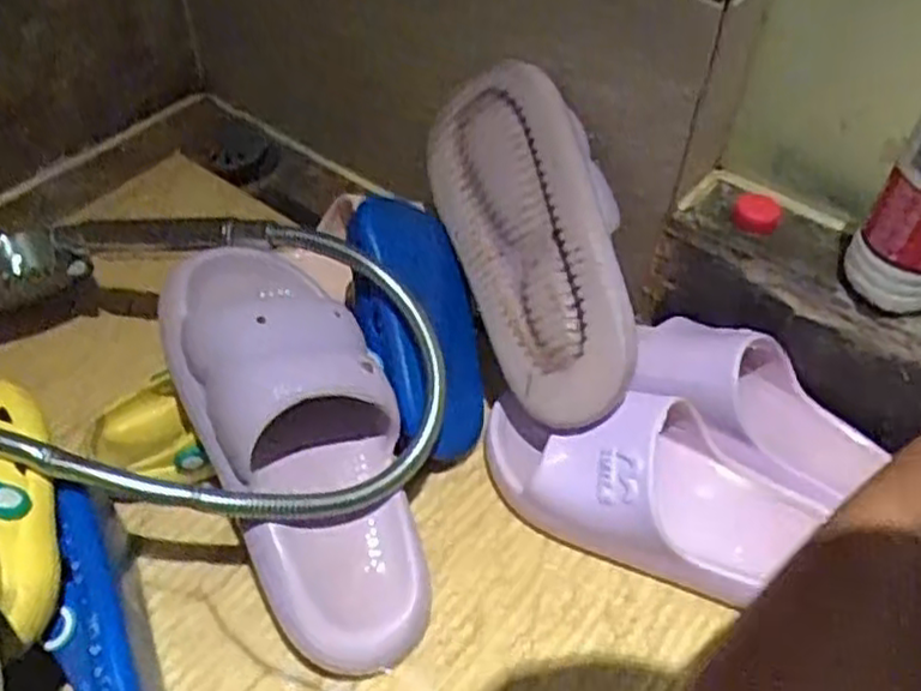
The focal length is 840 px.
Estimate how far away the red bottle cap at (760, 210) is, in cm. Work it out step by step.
Edge pixels: (732, 212), (783, 212)
True size parallel to the image plane ~ 3.5 cm
Size in pixels = 783 - 732 = 51 px
Distance from the camera = focal length * true size / size in pixels = 840 * 3.5 / 51 = 57.6 cm
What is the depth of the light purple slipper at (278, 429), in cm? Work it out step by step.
Edge pixels: (224, 249), (399, 663)
True size parallel to the image plane ~ 25.9 cm
Size in pixels = sqrt((399 - 224)**2 + (663 - 249)**2) = 449 px
Distance from the camera = focal length * true size / size in pixels = 840 * 25.9 / 449 = 48.5 cm
